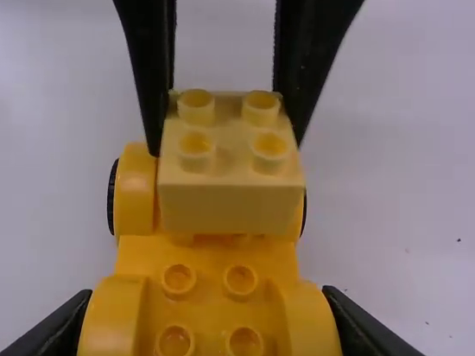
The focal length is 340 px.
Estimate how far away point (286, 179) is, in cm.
7.6
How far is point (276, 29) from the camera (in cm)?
10.4
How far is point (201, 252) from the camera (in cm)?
9.3
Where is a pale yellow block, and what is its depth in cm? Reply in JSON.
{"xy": [231, 193], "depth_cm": 7.6}
